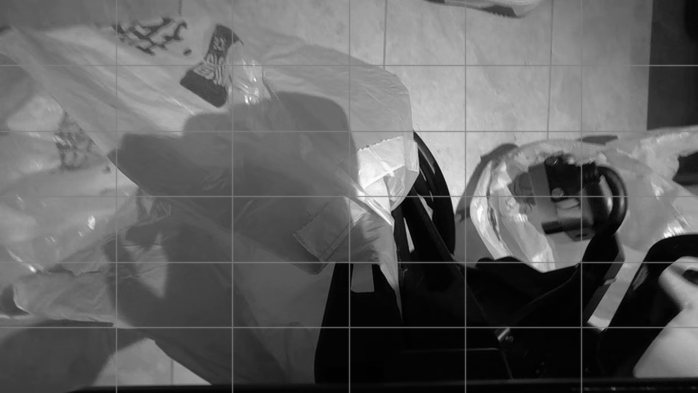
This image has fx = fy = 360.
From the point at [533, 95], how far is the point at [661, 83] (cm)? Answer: About 28.6cm.
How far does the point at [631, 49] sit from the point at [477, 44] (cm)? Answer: About 32.6cm.
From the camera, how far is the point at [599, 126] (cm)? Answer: About 65.0cm.
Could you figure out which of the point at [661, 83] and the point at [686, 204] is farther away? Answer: The point at [661, 83].
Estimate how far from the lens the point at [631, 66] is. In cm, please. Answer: About 66.3cm.
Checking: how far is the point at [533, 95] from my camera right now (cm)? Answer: About 61.8cm.
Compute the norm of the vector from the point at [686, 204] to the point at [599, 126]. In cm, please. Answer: About 38.0cm.
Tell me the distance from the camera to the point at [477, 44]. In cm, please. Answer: About 58.9cm.
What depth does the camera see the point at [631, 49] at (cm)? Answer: About 66.1cm.
